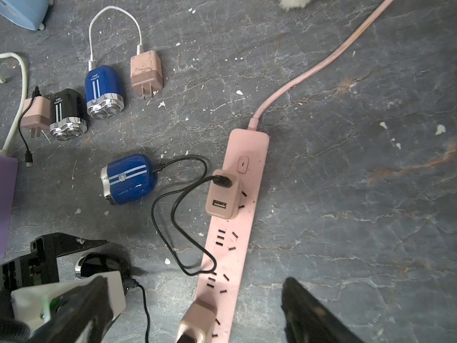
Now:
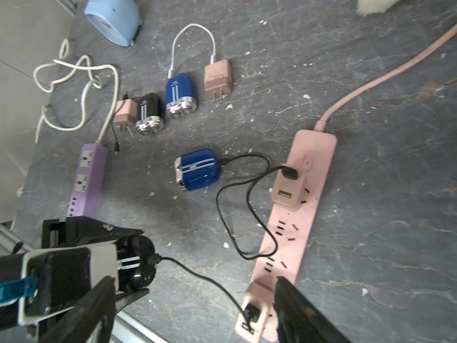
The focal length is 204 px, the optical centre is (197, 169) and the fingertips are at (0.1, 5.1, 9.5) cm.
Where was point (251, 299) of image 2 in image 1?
[185, 328]
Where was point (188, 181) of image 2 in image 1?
[117, 194]
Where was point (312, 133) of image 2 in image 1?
[245, 132]
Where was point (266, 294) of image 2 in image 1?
[205, 314]
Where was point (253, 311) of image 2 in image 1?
out of view
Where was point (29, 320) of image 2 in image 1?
out of view
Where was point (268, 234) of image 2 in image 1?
[206, 251]
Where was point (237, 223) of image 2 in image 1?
[177, 235]
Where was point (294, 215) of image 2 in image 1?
[233, 222]
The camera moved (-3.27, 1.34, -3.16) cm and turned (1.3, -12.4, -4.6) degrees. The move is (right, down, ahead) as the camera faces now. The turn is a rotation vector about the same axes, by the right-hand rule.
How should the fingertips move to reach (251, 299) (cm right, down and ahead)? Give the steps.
Same point in image 1: (185, 328)
Lens distortion: small
Without the rotation = (185, 328) rotated by (-1.3, 12.4, 4.6) degrees = (216, 337)
Shift in y = 337 - 299 = 38 px
Pixels from centre = 337 - 169 = 168 px
Depth = (focal length × move down - pixels from centre × move ahead) / shift = (204 × 1.34 - 168 × (-3.16)) / 38 = (273.36 - (-530.88)) / 38 = 804.24 / 38 = 21.2 cm
Right of the camera ≈ 5.6 cm
Down from the camera ≈ 12.6 cm
Offset = (right, down, depth) - fingertips = (5.6, 12.6, 21.2) - (0.1, 5.1, 9.5) = (5.5, 7.5, 11.7) cm
Would the fingertips close on that exact spot? no
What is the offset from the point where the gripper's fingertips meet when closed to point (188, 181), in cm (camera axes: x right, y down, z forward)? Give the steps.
Same point in image 1: (117, 194)
Lens distortion: small
Without the rotation = (117, 194) rotated by (-1.3, 12.4, 4.6) degrees = (163, 193)
Shift in x = 163 - 188 = -25 px
Pixels from centre = 163 - 197 = -34 px
Depth = (focal length × move right - pixels from centre × move ahead) / shift = (204 × (-3.27) - (-34) × (-3.16)) / (-25) = (-667.08 - 107.44) / (-25) = -774.52 / (-25) = 31.0 cm
Right of the camera = (x - centre x) × depth / focal length = (188 - 197) × 31.0 / 204 = -1.4 cm
Down from the camera = (y - centre y) × depth / focal length = (181 - 169) × 31.0 / 204 = 1.8 cm
Offset = (right, down, depth) - fingertips = (-1.4, 1.8, 31.0) - (0.1, 5.1, 9.5) = (-1.5, -3.3, 21.5) cm
Would the fingertips close on that exact spot? no
